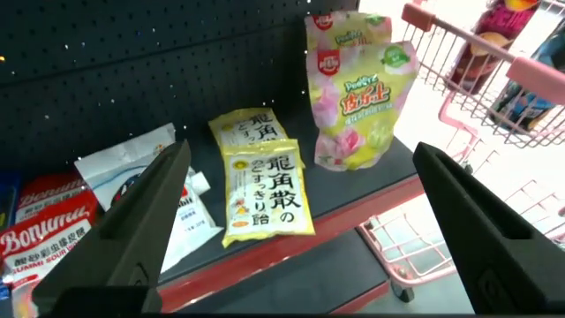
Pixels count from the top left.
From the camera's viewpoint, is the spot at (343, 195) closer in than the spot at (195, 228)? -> no
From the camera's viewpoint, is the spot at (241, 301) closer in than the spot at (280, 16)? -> no
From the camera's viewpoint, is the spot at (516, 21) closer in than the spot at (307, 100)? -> yes
